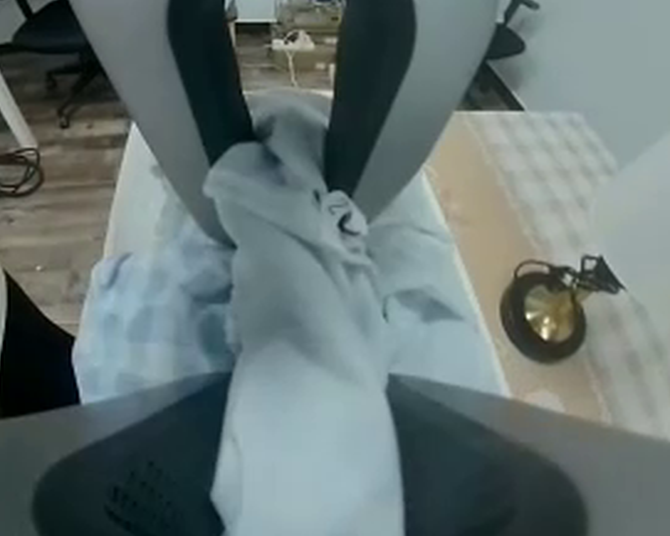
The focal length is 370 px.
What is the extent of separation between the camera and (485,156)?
0.648m

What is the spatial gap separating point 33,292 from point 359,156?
150.4cm

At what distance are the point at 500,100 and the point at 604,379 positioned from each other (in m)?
1.870

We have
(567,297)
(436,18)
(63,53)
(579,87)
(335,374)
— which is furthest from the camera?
(579,87)

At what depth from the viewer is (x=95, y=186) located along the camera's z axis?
1349 millimetres

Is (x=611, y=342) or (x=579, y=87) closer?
(x=611, y=342)

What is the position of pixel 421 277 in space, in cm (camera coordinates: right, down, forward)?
(2.9, 0.4, 12.7)

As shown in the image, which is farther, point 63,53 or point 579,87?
point 579,87

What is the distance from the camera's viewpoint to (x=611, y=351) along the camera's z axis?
0.501m

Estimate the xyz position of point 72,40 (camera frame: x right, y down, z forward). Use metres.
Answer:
(-1.064, -0.863, 1.109)

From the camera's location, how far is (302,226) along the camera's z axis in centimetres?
9.7

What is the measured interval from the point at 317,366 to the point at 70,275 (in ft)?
4.752

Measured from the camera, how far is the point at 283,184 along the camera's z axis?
0.320ft

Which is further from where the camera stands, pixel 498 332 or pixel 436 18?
pixel 498 332

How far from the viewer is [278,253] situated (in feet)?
0.315

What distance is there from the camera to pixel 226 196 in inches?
3.72

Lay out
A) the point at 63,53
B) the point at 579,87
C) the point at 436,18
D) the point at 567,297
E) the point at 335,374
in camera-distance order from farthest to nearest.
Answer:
the point at 579,87 > the point at 63,53 > the point at 567,297 > the point at 335,374 > the point at 436,18

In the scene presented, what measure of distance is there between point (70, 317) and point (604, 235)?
142.8cm

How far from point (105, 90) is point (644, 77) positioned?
98.78 inches

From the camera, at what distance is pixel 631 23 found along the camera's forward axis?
107.1 centimetres

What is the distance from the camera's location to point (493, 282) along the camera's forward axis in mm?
529

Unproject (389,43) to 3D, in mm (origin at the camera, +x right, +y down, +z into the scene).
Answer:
(13, -50, 73)

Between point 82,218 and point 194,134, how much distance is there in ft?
5.047
